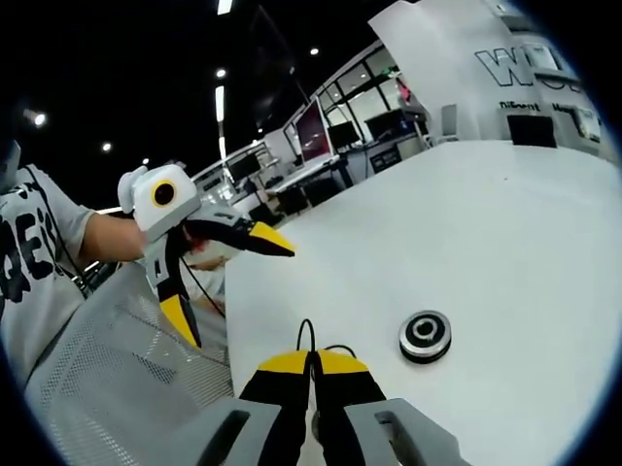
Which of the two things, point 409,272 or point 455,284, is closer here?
point 455,284

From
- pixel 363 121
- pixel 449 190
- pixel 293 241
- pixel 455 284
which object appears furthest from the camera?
pixel 363 121

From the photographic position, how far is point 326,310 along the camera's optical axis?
0.751 feet

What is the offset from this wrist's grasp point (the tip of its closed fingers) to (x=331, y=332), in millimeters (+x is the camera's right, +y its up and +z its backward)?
(16, -24, -71)

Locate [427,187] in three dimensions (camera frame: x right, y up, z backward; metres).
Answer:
(0.261, 0.138, -0.402)

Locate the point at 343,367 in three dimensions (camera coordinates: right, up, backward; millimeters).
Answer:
(14, -54, -82)

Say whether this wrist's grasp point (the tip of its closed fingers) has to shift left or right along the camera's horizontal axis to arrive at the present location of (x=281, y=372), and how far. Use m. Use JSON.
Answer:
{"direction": "left", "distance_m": 0.017}

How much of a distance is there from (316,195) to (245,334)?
236.9 cm

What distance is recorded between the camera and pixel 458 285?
166 millimetres

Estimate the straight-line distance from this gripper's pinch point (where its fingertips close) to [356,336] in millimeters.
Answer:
69

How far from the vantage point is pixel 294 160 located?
14.583 ft

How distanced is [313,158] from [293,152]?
407.4cm

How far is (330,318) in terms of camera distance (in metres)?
0.21

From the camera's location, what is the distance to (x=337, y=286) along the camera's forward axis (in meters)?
0.26

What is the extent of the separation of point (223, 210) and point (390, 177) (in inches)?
21.44

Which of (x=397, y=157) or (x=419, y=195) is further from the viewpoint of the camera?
(x=397, y=157)

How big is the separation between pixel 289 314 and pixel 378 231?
7.72 inches

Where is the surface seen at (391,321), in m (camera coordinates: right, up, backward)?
(0.074, -0.069, -0.175)

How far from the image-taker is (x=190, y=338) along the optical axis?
120 mm

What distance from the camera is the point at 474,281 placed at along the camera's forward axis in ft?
0.52

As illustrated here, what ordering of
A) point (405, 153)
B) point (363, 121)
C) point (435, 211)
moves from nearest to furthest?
1. point (435, 211)
2. point (405, 153)
3. point (363, 121)

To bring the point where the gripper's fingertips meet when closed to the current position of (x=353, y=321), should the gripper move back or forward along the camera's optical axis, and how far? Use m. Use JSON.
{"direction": "forward", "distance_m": 0.071}

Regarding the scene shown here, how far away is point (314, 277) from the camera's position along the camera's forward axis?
0.30 metres

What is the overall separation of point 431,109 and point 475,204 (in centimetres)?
204.2

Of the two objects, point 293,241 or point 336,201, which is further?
point 336,201

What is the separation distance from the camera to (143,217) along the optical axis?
15.1 centimetres

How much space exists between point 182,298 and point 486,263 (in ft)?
0.98
